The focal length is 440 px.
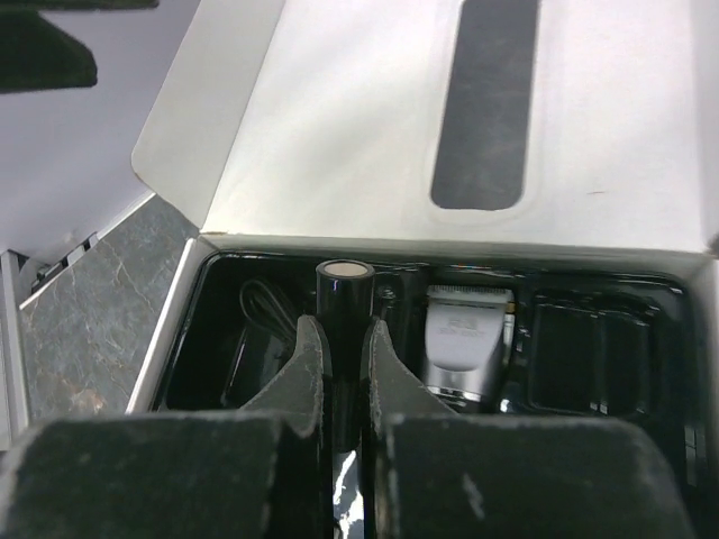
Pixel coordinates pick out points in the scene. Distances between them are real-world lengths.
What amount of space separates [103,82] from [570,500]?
0.460m

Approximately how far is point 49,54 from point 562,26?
9.38 inches

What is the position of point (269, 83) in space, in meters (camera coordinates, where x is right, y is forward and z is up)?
(-0.061, 0.303, 0.129)

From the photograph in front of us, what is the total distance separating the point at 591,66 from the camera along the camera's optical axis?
8.57 inches

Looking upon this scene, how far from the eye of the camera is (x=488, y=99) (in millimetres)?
233

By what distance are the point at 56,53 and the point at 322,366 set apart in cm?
14.4

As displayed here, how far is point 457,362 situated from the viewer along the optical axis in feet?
0.664

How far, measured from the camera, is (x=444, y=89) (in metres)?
0.246

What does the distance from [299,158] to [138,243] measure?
20.1 centimetres

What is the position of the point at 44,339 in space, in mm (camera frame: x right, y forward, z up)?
(-274, 380, -60)

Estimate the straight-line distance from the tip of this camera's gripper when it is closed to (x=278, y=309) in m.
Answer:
0.130

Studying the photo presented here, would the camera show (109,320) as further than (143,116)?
No

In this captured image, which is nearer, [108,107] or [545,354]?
[545,354]

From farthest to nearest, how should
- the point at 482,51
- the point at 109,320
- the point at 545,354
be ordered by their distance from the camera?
the point at 109,320 > the point at 482,51 > the point at 545,354

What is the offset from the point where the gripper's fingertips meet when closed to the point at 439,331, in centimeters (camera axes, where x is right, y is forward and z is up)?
(4.2, 6.6, -0.9)

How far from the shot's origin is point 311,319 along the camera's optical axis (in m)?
0.141

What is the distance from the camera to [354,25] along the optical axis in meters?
0.295

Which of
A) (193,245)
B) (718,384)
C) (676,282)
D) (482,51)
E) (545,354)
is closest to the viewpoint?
(718,384)

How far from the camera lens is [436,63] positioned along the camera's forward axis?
255 mm

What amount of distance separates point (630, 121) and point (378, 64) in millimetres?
147

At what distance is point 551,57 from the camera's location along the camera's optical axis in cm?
22.9

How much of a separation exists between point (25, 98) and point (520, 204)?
402mm

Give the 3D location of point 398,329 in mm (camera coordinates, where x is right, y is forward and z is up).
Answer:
(20, 217, -29)

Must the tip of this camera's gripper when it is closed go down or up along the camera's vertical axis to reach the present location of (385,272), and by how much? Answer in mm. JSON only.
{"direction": "up", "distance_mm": 20}

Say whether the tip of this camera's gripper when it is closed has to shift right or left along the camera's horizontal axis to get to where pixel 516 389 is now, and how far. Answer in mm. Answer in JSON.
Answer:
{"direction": "right", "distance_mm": 72}

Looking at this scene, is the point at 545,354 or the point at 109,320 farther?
the point at 109,320

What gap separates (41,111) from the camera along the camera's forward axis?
1.227 feet
